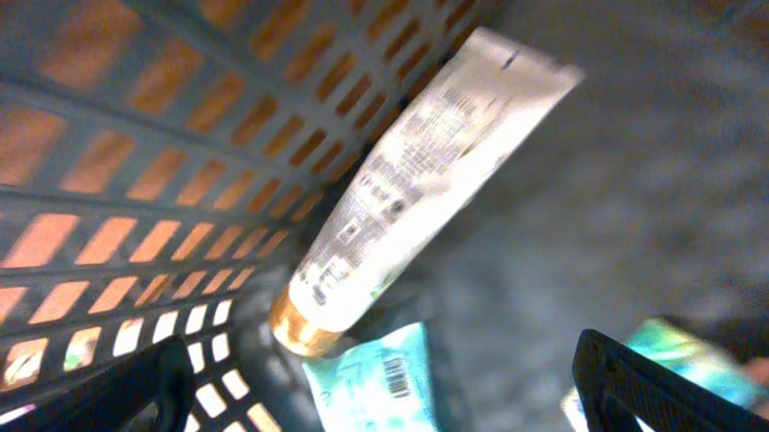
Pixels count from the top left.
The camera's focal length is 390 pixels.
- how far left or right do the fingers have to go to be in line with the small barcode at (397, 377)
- Right by 0.3 in
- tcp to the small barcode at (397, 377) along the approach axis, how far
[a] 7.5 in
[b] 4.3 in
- b
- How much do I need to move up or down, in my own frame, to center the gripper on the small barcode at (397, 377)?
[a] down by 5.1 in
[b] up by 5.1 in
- a
